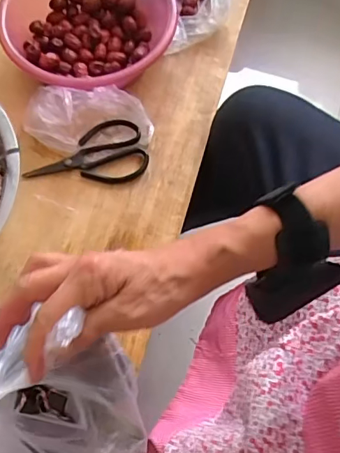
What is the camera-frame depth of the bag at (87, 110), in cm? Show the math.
Edge pixels: (23, 124), (153, 125)
Actual size parallel to the image plane ≈ 16.7 cm
Size in pixels = √((153 - 23)² + (125 - 124)²) = 130 px
Focal length ≈ 480 px
Distance = focal length × actual size / size in pixels = 480 × 16.7 / 130 = 61.7 cm
